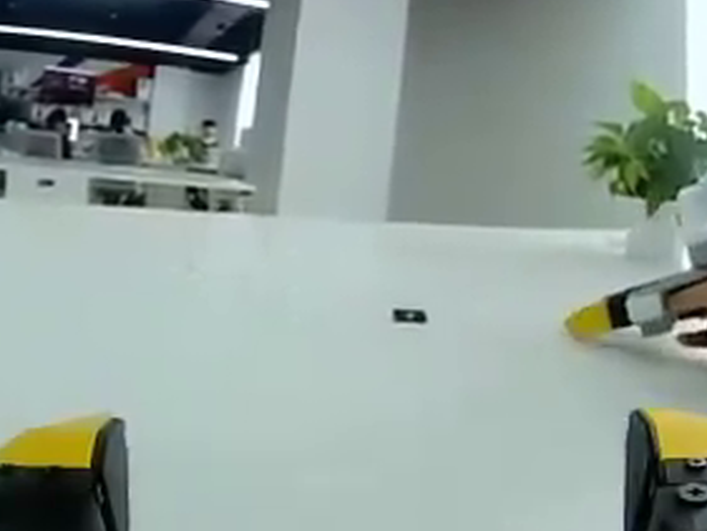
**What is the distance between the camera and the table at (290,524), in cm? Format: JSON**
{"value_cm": 18.8}

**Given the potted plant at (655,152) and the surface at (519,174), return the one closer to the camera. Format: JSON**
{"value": "potted plant at (655,152)"}

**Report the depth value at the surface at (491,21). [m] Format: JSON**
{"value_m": 3.216}

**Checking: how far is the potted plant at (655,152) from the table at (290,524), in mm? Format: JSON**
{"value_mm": 1030}

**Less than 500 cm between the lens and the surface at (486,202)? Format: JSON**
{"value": true}

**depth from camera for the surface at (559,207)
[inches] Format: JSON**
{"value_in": 111.2}

